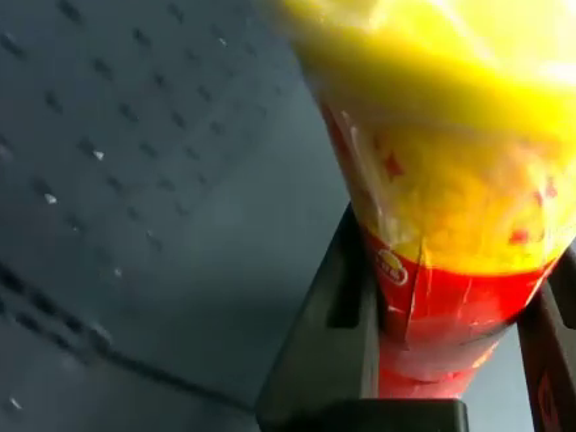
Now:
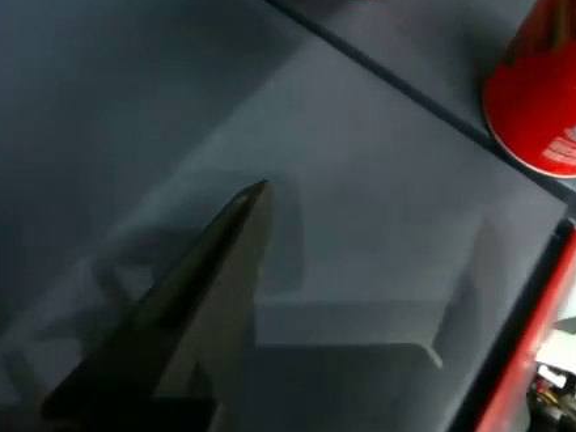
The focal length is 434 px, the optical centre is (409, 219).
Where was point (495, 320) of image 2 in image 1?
out of view
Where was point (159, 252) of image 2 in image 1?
out of view
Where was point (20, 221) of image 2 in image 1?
out of view
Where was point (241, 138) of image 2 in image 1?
out of view
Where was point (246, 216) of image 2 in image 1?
on the gripper
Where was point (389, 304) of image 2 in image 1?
out of view
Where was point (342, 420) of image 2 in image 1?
out of view
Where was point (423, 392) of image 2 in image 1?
out of view
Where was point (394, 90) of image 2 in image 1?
out of view
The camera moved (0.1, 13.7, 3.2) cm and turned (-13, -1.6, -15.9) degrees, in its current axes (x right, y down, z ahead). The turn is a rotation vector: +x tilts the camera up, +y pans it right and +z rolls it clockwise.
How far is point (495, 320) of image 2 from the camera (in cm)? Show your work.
Same point in image 1: out of view, so can't triangulate
Depth by eye ≈ 16.3 cm
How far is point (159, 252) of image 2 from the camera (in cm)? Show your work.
Same point in image 1: out of view, so can't triangulate
Depth by eye ≈ 15.1 cm
